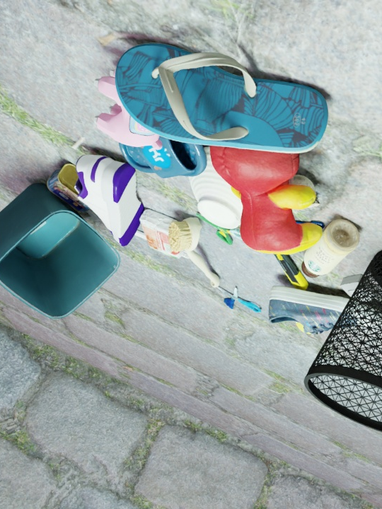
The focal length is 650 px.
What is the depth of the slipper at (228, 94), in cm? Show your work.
Opposite edges: (115, 74), (322, 137)
Physical size across the line of sight ≈ 27.2 cm
Size in pixels = √((322 − 115)² + (137 − 74)²) = 216 px
Distance = focal length × physical size ÷ size in pixels = 650 × 27.2 ÷ 216 = 81.9 cm
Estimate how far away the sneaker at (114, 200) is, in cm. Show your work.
Opposite edges: (79, 158), (139, 226)
Physical size across the line of sight ≈ 17.4 cm
Size in pixels = √((139 − 79)² + (226 − 158)²) = 91 px
Distance = focal length × physical size ÷ size in pixels = 650 × 17.4 ÷ 91 = 124.3 cm
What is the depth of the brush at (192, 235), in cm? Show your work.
Opposite edges: (190, 217), (214, 287)
Physical size across the line of sight ≈ 15.3 cm
Size in pixels = √((214 − 190)² + (287 − 217)²) = 74 px
Distance = focal length × physical size ÷ size in pixels = 650 × 15.3 ÷ 74 = 134.4 cm
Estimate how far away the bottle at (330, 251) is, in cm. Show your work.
Opposite edges: (353, 223), (303, 273)
Physical size across the line of sight ≈ 11.9 cm
Size in pixels = √((353 − 303)² + (273 − 223)²) = 71 px
Distance = focal length × physical size ÷ size in pixels = 650 × 11.9 ÷ 71 = 108.9 cm
